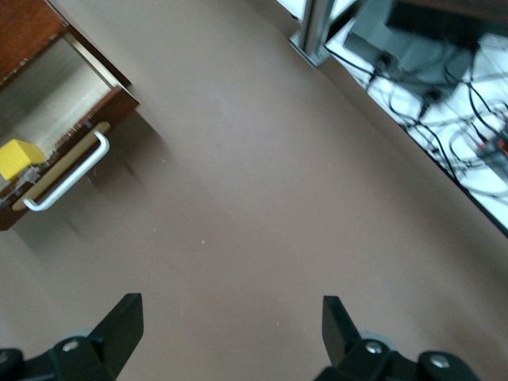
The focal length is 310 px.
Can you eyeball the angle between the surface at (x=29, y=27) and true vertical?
~84°
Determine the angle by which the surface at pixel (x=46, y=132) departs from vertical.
~89°
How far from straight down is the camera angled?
~5°
